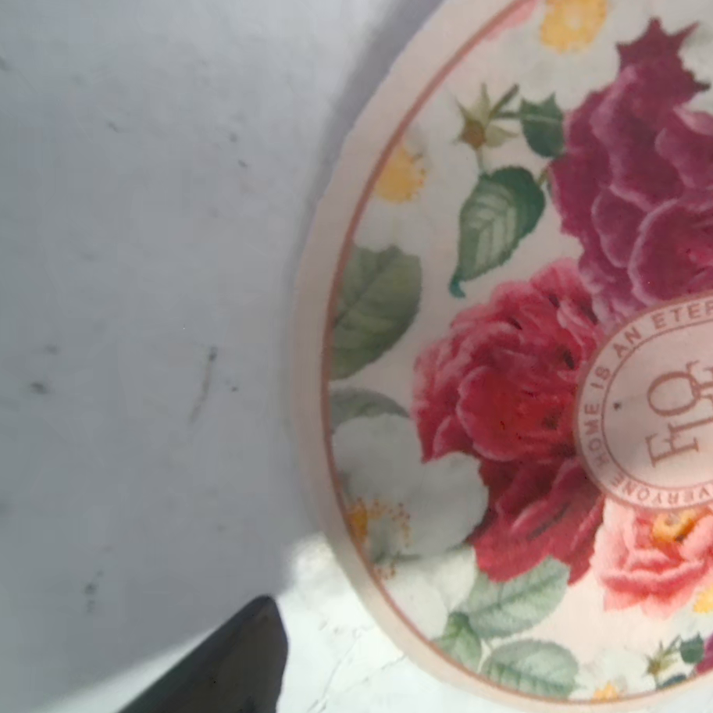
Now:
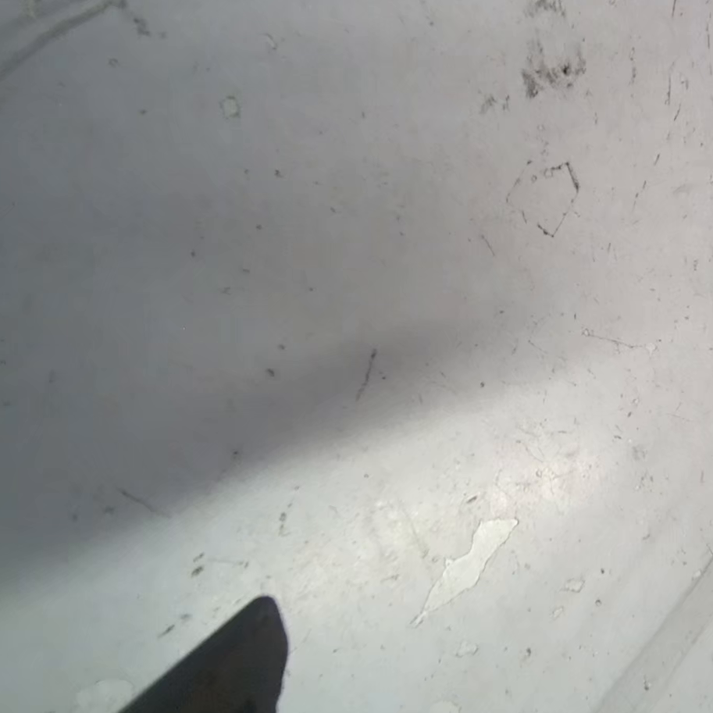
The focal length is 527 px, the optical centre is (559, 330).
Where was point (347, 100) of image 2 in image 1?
out of view
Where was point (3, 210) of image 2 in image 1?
out of view
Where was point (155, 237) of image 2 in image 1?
out of view
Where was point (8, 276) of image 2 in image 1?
out of view
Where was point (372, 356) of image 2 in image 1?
[210, 359]
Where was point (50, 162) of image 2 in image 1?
out of view
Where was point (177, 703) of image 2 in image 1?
on the gripper
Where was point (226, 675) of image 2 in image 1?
on the gripper
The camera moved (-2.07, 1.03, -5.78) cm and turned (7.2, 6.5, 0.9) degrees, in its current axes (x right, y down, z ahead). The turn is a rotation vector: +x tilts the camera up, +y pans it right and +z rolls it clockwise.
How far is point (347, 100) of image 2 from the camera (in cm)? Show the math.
Match in image 1: out of view, so can't triangulate
Depth by eye ≈ 13.3 cm
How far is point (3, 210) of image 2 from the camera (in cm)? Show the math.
Match in image 1: out of view, so can't triangulate
Depth by eye ≈ 10.5 cm
